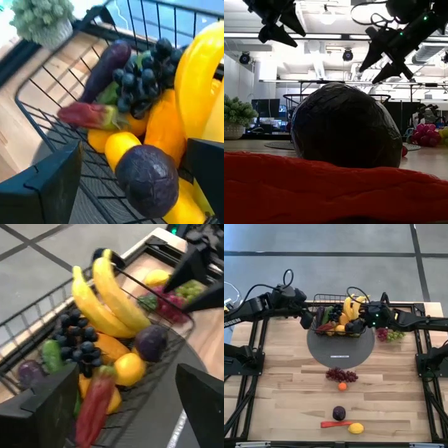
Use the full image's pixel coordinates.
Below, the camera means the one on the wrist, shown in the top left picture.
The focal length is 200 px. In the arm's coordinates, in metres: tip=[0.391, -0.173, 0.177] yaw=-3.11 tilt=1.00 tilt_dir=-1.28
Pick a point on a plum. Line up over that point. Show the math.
Plum: pixel (148, 177)
Spot straight below the gripper: (161, 180)
Offset right in the picture ≈ -0.010 m
Offset up in the picture ≈ 0.002 m
Picture right, in the arm's axes = (cos(yaw), sin(yaw)) = (cos(-3.11), sin(-3.11)) = (-1.000, -0.032)
Picture up, in the arm's axes = (-sin(yaw), cos(yaw)) = (0.032, -1.000)
Move = offset right × picture right + offset up × picture up = -0.010 × (-1.000, -0.032) + 0.002 × (0.032, -1.000) = (0.010, -0.002) m
Goal = tip + move = (0.391, -0.173) + (0.010, -0.002) = (0.401, -0.175) m
Distance to move = √(0.010² + (-0.002)²) = 0.010 m
Lined up before moving (within 0.02 m)? 0.010 < 0.02, so yes
